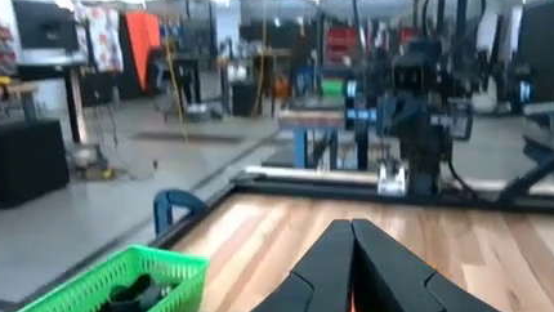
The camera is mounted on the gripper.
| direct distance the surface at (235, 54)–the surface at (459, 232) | 4.89 m |
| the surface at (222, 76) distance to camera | 5.38 m |
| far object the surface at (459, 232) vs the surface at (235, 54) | The surface at (235, 54) |
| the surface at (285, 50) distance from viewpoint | 4.98 m |
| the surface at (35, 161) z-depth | 3.49 m |
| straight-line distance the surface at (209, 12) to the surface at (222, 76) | 0.77 m |
